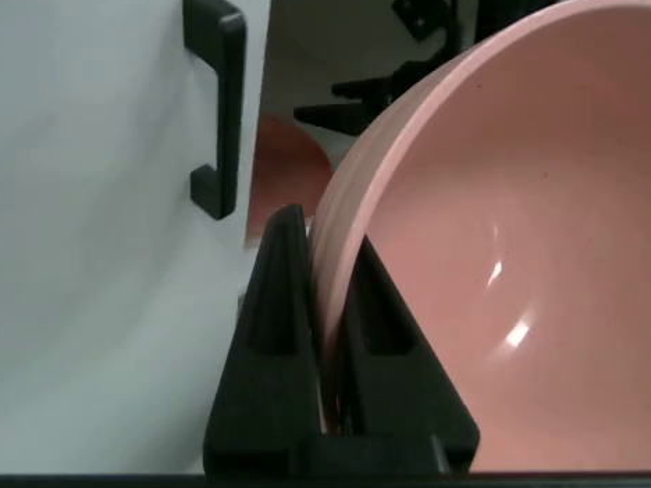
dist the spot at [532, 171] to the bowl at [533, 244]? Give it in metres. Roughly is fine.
0.03 metres
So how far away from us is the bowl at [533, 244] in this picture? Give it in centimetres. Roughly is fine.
19 centimetres
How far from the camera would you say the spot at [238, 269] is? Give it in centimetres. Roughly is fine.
30 centimetres
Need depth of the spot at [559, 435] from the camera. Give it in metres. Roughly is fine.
0.18 metres
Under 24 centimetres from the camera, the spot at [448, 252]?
yep
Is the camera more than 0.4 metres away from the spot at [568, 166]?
nope
